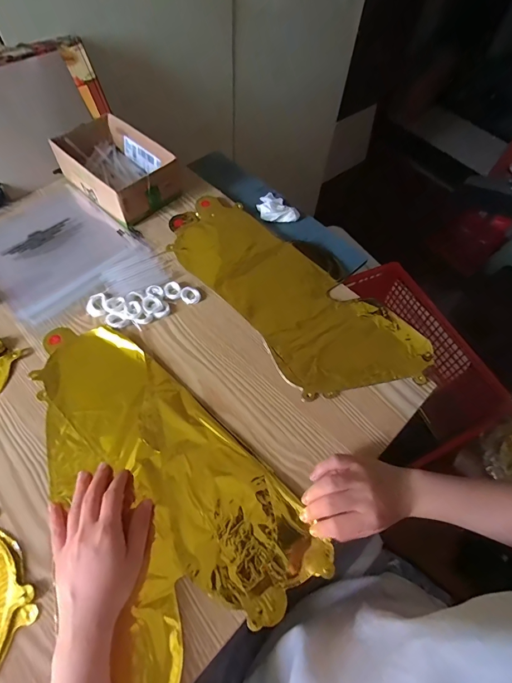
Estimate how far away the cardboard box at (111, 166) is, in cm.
60.1
